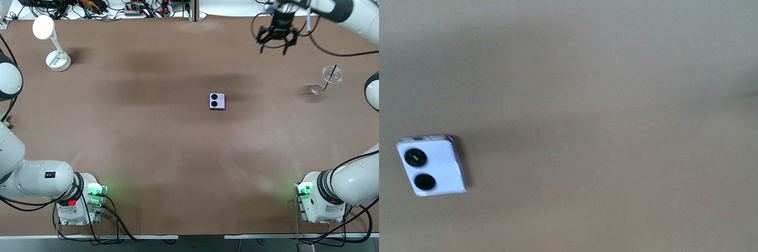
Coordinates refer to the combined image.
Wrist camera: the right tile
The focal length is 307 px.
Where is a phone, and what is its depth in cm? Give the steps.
Location: (434, 165)
Endpoints: (404, 168), (460, 162)
Apparent size = sqrt((460 - 404)^2 + (168 - 162)^2) = 56 px
Real size: about 7.7 cm
Depth = focal length * real size / apparent size = 307 * 7.7 / 56 = 42.2 cm
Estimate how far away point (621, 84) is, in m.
0.39
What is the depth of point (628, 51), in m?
0.37
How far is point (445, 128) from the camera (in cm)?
41.1
